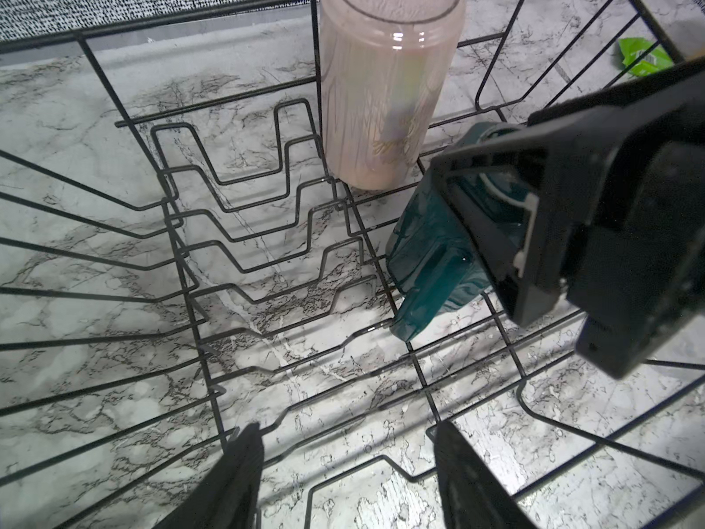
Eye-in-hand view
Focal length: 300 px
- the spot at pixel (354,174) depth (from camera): 0.233m
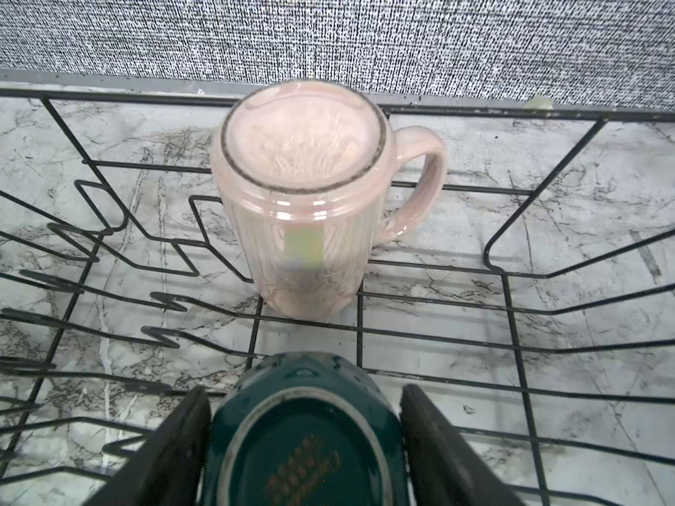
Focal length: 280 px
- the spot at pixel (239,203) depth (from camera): 0.113m
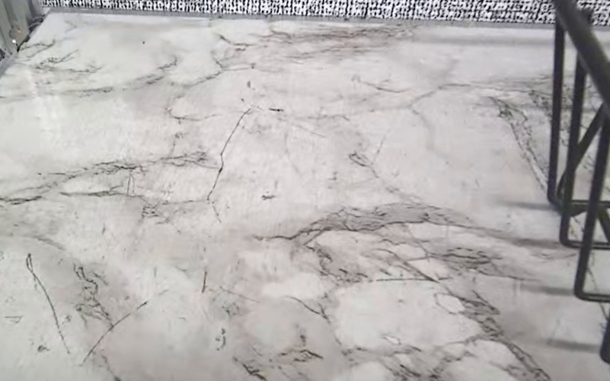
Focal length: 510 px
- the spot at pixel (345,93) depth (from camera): 0.340m
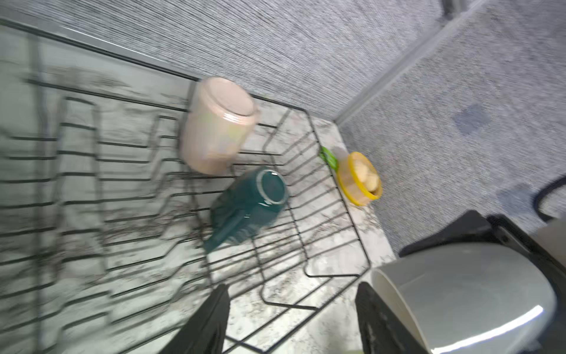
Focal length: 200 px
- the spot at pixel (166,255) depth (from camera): 0.263m
